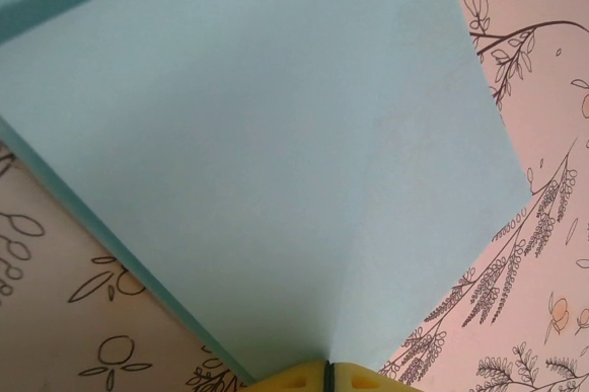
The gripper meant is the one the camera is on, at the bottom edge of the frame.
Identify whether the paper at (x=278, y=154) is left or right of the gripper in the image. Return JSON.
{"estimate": "left"}

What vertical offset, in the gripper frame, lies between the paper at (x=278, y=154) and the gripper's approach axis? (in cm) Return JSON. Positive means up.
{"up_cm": 5.2}

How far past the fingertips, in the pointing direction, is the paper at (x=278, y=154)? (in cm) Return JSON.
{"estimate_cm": 1.0}

